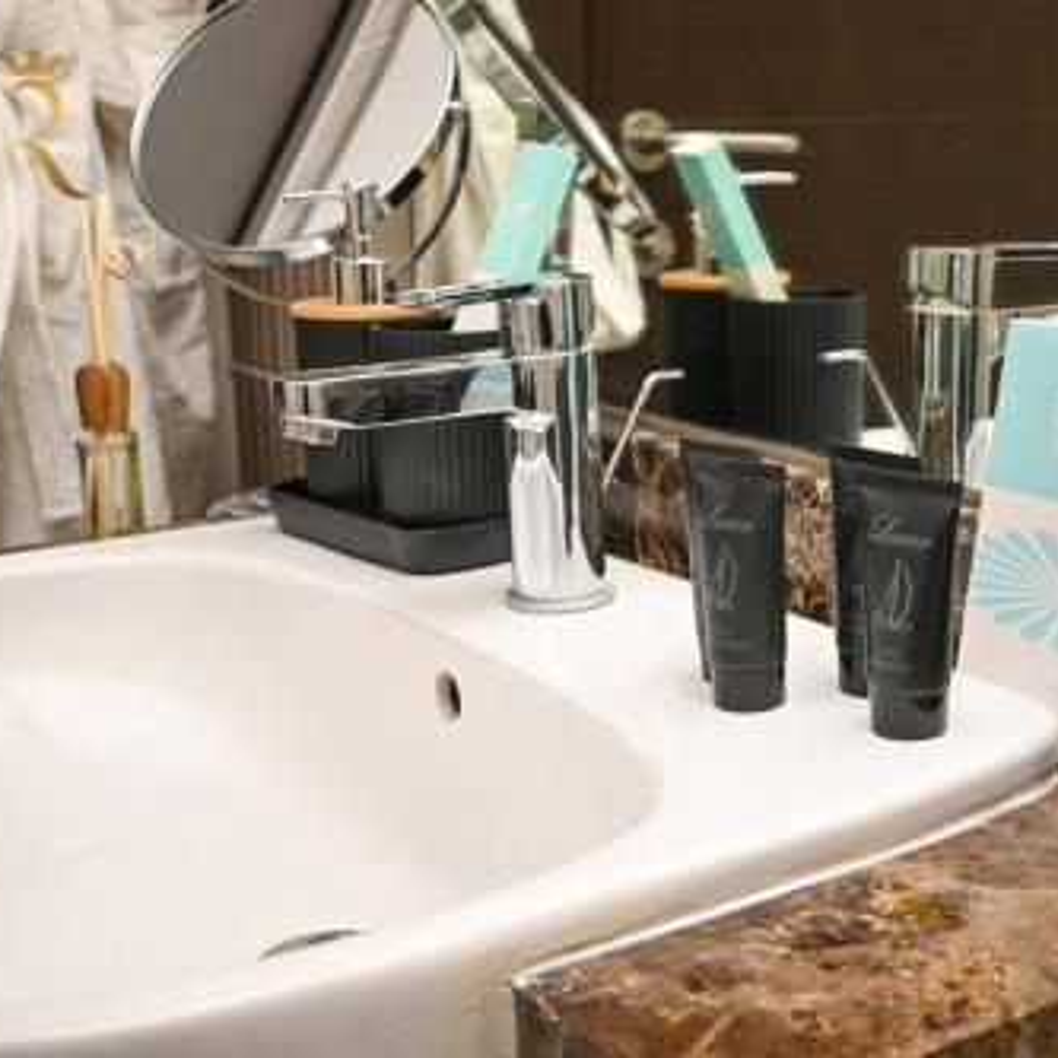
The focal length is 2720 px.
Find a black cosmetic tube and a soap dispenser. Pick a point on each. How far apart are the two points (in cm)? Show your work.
Black cosmetic tube: pixel (907, 598), depth: about 109.0 cm
Soap dispenser: pixel (347, 341), depth: about 141.4 cm
Offset in the image plane: about 29.9 cm
Depth offset = 141.4 - 109.0 = 32.4 cm
Distance = sqrt(offset in the image plane^2 + depth offset^2) = sqrt(29.9^2 + 32.4^2) = 44.1 cm
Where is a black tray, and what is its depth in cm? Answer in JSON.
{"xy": [389, 535], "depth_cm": 137.5}
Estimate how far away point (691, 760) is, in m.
1.096
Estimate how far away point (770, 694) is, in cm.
115.2
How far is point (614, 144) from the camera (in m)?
1.525
